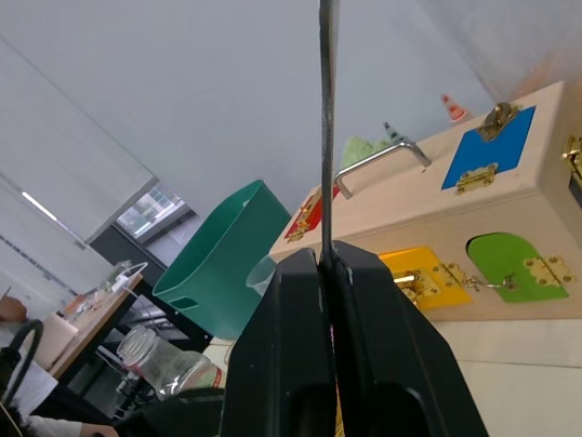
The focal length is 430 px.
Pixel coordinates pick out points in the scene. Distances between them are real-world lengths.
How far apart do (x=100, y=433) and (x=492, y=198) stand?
266 millimetres

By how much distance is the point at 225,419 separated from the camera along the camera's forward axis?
58 millimetres

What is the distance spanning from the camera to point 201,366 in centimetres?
43.0

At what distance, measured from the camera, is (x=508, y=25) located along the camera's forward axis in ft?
1.082

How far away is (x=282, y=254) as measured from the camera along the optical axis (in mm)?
485

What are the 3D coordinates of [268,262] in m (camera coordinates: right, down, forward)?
(-0.032, 0.064, 0.615)

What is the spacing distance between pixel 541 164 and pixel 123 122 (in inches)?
38.78

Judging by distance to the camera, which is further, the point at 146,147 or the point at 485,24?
the point at 146,147

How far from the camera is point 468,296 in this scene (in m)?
0.362

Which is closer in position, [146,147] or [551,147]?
[551,147]

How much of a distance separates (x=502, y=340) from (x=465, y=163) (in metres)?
0.149

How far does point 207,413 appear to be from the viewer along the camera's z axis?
204 mm

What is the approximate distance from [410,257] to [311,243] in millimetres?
109

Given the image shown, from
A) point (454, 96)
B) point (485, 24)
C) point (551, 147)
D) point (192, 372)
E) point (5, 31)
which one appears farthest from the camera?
point (5, 31)

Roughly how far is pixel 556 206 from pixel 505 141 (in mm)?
69

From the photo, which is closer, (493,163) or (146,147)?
(493,163)

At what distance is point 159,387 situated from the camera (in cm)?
42.0

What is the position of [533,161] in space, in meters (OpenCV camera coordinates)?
(0.156, -0.036, 0.275)

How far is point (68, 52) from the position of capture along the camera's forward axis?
37.77 inches

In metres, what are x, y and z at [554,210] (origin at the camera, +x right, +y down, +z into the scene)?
(0.164, -0.005, 0.266)

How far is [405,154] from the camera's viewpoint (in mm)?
416

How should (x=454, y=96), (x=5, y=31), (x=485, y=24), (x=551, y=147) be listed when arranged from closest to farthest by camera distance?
(x=551, y=147) → (x=485, y=24) → (x=454, y=96) → (x=5, y=31)

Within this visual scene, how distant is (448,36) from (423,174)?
5.45 inches
